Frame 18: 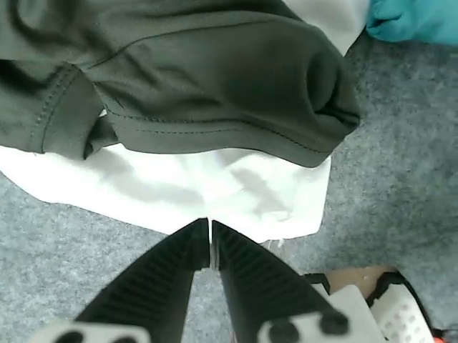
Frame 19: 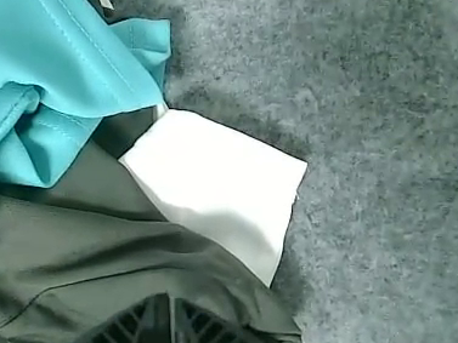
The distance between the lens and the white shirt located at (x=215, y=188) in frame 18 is 6.5 inches.
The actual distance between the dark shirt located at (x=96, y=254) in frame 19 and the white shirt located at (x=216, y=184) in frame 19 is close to 2.3 inches.
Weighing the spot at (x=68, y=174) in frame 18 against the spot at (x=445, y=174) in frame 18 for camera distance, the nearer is the spot at (x=68, y=174) in frame 18.
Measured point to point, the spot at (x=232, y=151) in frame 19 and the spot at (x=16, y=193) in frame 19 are 3.6 inches apart.
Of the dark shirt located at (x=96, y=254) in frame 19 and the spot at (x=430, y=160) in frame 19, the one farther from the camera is the spot at (x=430, y=160) in frame 19.
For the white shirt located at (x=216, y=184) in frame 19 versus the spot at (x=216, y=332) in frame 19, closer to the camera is the spot at (x=216, y=332) in frame 19.
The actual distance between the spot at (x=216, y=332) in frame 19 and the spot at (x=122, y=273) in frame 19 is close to 4.2 inches.
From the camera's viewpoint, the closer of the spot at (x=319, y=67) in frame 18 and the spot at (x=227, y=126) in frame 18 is the spot at (x=319, y=67) in frame 18.
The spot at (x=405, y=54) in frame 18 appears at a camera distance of 6.9 inches.
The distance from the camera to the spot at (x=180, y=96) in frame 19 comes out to 10.3 inches.
